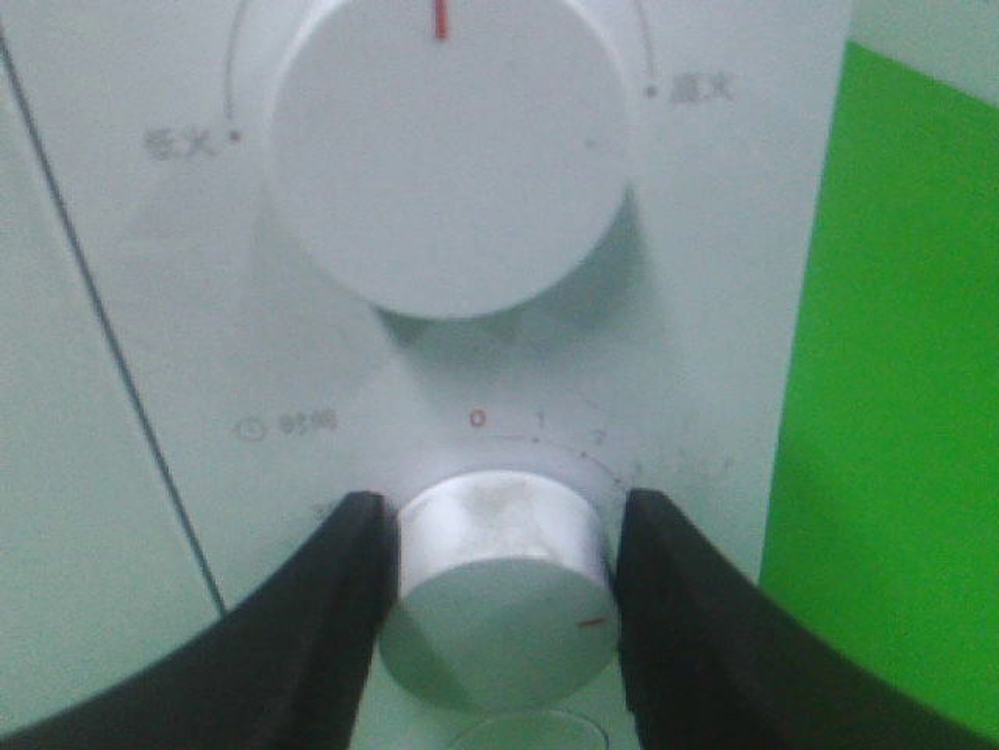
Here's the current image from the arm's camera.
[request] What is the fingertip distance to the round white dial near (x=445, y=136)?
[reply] I estimate 0.068 meters.
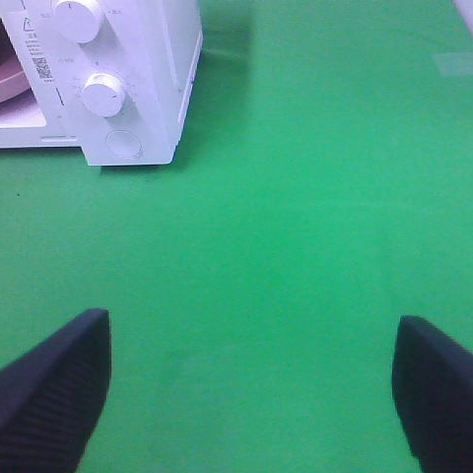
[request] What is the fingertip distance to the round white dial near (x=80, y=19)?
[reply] I estimate 0.363 meters.
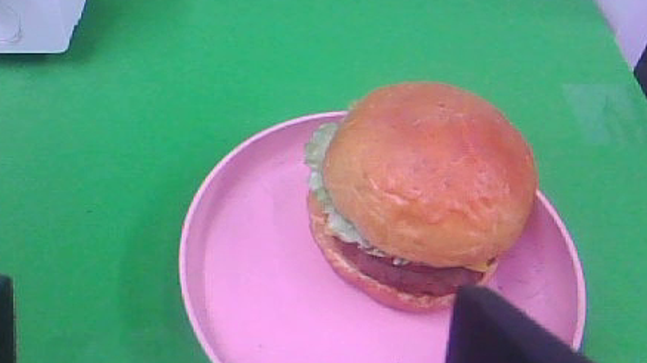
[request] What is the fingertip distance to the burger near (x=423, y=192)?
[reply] I estimate 0.226 meters.
